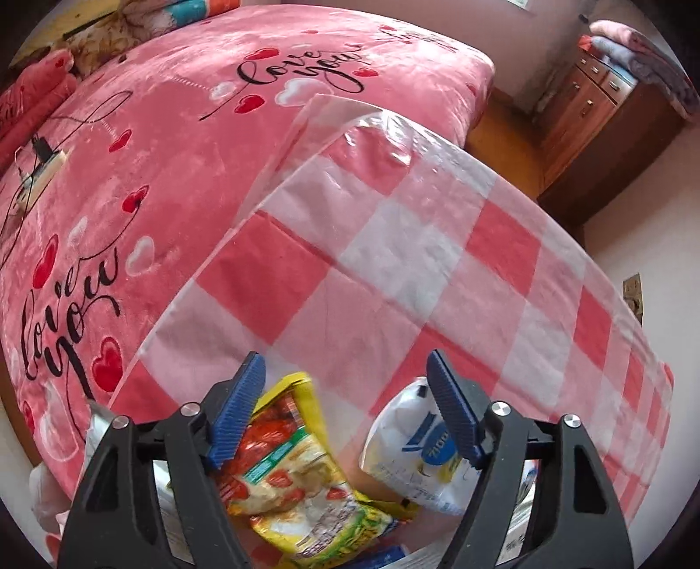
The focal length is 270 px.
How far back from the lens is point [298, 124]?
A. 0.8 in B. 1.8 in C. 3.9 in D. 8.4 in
D
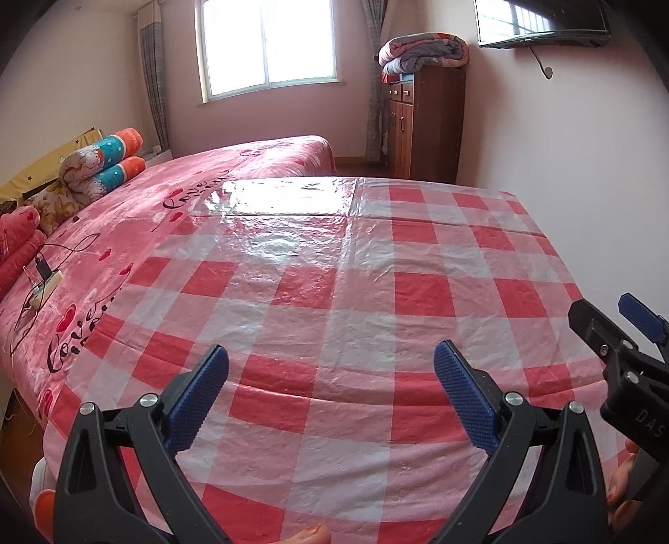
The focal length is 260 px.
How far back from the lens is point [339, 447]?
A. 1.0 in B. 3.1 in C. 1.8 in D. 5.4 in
D
